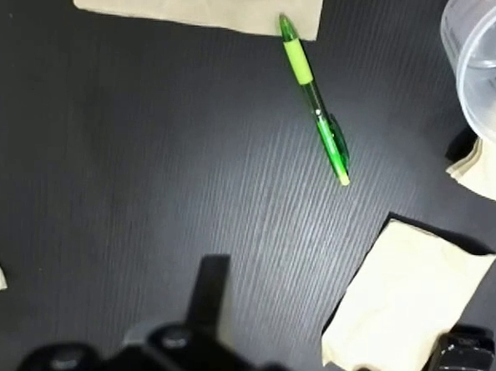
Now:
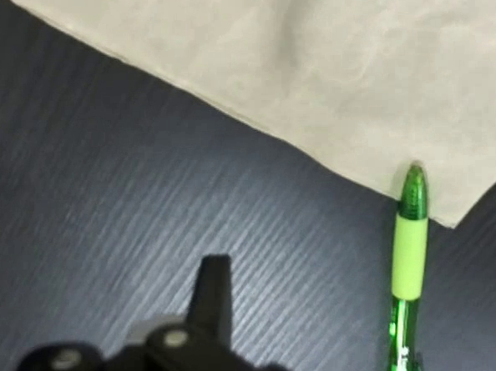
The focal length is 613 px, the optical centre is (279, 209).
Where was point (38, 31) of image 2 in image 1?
[93, 16]
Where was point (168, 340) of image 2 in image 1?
on the gripper
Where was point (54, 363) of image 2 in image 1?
on the gripper
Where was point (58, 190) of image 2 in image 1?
[126, 90]
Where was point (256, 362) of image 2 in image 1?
[253, 148]
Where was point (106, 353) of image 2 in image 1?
[179, 171]
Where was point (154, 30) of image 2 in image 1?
out of view
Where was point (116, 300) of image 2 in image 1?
[173, 139]
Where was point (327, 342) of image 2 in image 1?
[282, 124]
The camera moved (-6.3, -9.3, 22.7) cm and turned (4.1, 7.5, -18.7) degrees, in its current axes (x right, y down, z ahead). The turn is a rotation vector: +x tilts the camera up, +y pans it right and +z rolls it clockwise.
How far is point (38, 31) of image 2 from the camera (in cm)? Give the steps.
In image 1: (93, 16)
Lens distortion: small
Corrected for the turn = (93, 16) rotated by (-4.1, -7.5, 18.7) degrees = (76, -7)
Shift in x = 76 − 38 = 38 px
Pixels from centre = 76 − 279 = -203 px
Depth = (focal length × move right − pixels from centre × move ahead) ÷ shift = (613 × (-6.3) − (-203) × 22.7) ÷ 38 = (-3861.9 − (-4608.1)) ÷ 38 = 746.2 ÷ 38 = 19.6 cm
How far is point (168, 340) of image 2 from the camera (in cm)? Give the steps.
In image 1: it moves with the camera, so can't triangulate
Depth by eye ≈ 11.4 cm
